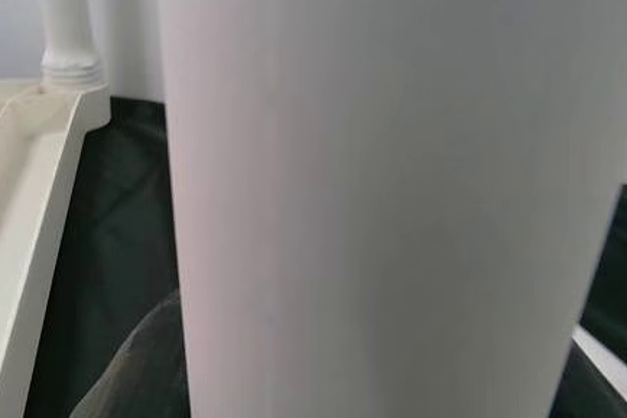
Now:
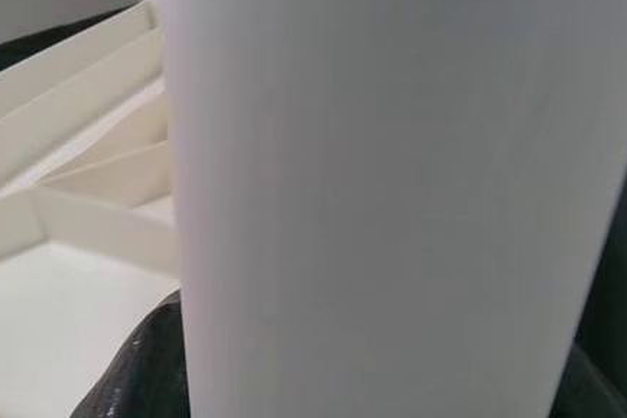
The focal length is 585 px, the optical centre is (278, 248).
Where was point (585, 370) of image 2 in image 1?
on the gripper
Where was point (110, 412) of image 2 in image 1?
on the gripper
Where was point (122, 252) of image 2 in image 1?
out of view
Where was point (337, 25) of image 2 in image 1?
out of view
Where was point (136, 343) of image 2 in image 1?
on the gripper
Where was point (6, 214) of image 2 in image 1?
out of view
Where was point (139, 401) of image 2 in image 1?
on the gripper
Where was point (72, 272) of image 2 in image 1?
out of view
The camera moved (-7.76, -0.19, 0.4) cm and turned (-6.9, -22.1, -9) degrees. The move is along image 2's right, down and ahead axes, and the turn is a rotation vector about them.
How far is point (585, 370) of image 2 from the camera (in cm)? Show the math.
In image 1: it moves with the camera, so can't triangulate
Depth by eye ≈ 6.6 cm
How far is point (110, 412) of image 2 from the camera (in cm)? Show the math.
In image 1: it moves with the camera, so can't triangulate
Depth by eye ≈ 6.0 cm
